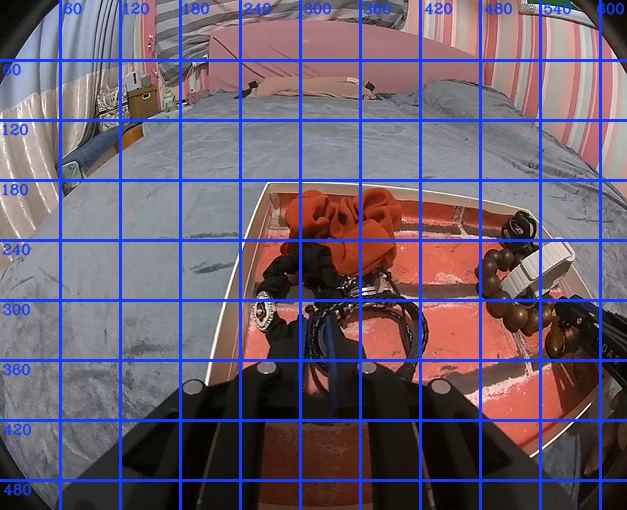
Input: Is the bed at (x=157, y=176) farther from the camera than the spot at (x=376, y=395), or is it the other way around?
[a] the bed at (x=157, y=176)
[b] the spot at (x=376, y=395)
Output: a
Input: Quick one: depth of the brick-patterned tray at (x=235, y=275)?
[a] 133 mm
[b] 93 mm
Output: a
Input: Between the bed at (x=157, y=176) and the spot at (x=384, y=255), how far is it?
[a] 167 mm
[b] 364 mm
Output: b
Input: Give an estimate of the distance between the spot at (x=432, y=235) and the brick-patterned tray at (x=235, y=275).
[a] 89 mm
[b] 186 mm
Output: b
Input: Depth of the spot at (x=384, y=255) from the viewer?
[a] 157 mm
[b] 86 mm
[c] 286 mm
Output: a
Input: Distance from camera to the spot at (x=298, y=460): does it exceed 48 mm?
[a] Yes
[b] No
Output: a
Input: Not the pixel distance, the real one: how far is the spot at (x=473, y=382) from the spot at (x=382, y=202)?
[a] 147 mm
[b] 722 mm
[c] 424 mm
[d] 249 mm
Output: a
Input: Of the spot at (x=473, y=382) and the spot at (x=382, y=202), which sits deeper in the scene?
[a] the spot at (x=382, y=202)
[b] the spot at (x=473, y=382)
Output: a
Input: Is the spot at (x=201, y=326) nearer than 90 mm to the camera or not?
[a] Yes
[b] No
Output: b
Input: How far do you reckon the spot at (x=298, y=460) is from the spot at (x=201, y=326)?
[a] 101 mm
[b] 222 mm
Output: a
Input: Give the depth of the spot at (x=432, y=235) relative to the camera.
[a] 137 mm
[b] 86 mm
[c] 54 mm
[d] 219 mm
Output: d
